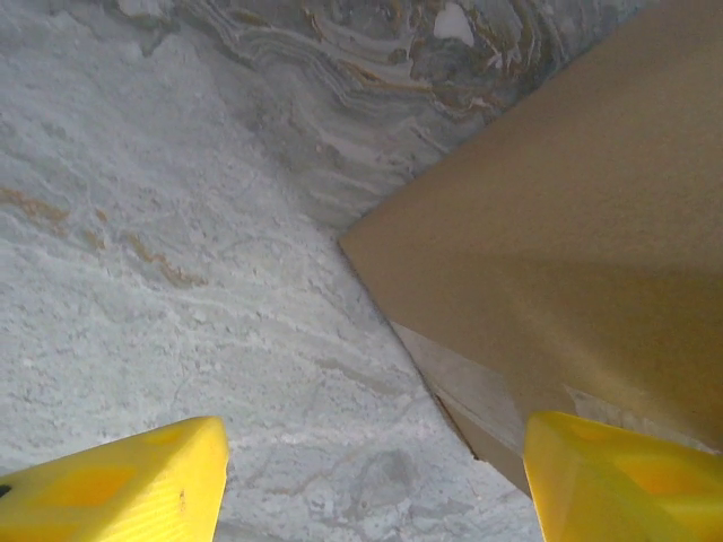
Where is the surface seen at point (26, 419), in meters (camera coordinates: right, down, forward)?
(-0.126, 0.055, 0.162)

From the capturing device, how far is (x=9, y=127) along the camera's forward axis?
15.3 centimetres

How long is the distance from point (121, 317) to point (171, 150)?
67 millimetres

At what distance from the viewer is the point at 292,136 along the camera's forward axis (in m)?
0.186

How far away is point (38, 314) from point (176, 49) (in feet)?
0.367

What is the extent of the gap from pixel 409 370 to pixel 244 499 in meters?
0.092

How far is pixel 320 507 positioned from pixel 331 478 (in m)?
0.014

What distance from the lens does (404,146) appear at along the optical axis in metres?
0.203

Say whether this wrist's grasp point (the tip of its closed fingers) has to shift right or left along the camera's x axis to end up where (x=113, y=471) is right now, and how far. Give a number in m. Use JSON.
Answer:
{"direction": "left", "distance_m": 0.042}

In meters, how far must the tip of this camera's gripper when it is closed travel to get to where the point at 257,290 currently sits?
0.108

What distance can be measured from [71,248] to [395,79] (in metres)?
0.150

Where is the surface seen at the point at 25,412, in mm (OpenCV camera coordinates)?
(-126, 52, 162)

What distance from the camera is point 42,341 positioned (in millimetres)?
162

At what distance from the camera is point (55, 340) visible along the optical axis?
16.3 cm

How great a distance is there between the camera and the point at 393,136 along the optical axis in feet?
0.660

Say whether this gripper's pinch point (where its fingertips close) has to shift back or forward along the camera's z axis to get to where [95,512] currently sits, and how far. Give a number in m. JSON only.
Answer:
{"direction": "back", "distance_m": 0.035}

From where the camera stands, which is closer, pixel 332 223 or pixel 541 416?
pixel 541 416

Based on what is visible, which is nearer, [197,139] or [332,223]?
[197,139]

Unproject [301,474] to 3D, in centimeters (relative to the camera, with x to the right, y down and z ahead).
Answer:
(-3.0, 9.2, 19.9)

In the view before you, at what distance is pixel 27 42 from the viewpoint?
6.04 inches

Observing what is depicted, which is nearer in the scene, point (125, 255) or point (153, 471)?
point (153, 471)

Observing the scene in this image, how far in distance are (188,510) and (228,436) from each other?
11.8 centimetres

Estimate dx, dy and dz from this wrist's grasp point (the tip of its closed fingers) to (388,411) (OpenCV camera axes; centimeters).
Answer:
(0.9, 3.2, 11.8)

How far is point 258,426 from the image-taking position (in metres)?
0.191

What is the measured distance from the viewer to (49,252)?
160 millimetres
